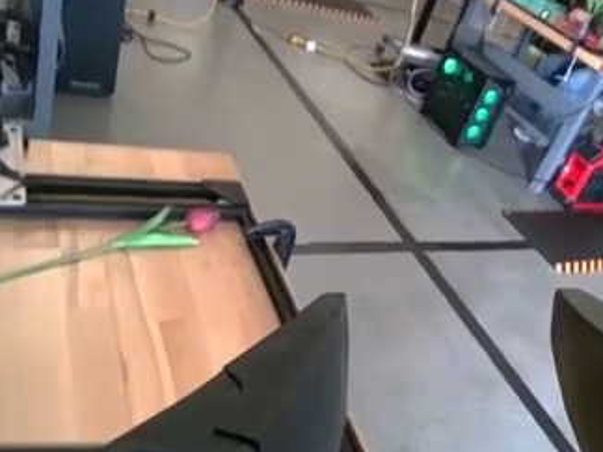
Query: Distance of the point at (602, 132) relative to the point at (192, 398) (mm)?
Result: 3690 mm or so.
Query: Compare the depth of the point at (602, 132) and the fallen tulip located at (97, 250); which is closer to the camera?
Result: the fallen tulip located at (97, 250)
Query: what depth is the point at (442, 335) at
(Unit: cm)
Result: Approximately 214.6 cm.
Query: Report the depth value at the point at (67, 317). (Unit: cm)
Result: Approximately 70.4 cm.
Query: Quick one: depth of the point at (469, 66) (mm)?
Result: Looks like 3522 mm.
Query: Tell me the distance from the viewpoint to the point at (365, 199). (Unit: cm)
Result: That's 277.9 cm.
